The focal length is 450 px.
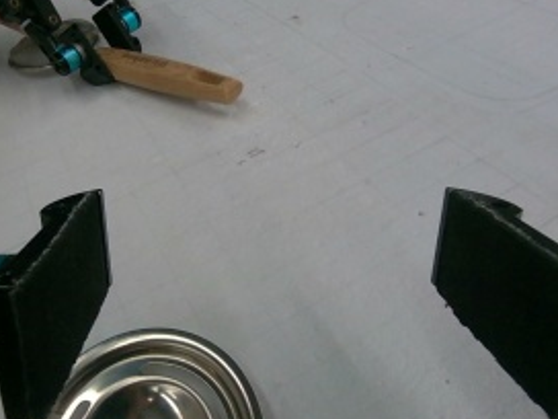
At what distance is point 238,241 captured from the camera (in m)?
0.189

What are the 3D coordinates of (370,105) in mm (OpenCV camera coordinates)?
(48, -55, 244)

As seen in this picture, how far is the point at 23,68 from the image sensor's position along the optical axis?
31.1cm

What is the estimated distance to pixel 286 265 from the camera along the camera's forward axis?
179 mm

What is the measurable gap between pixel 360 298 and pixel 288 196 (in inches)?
2.32

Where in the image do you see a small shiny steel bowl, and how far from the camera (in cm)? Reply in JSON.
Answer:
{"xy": [150, 389], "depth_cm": 13.9}

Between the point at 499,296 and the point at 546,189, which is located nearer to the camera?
the point at 499,296

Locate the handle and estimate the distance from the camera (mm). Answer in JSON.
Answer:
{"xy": [171, 70], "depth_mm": 252}

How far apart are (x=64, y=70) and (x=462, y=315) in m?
0.261

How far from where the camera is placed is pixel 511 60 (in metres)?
0.260

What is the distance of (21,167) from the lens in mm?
233

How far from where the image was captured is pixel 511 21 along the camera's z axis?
0.951 ft

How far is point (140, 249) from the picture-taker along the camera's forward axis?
0.189m

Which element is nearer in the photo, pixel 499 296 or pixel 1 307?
pixel 1 307

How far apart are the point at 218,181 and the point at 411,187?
3.43 inches

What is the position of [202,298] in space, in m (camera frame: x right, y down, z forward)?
(-0.030, 0.034, 0.171)

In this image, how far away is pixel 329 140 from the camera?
227mm

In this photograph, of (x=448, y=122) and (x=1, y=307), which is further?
(x=448, y=122)
